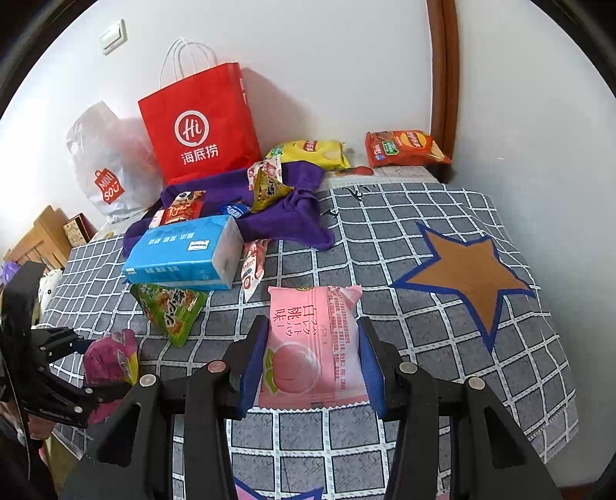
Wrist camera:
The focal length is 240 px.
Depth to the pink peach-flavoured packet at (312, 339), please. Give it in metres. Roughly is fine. 0.10 metres from the camera.
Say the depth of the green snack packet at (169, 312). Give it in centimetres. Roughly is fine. Close to 22 centimetres.
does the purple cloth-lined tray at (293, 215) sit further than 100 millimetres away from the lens yes
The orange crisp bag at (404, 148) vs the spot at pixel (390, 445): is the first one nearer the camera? no
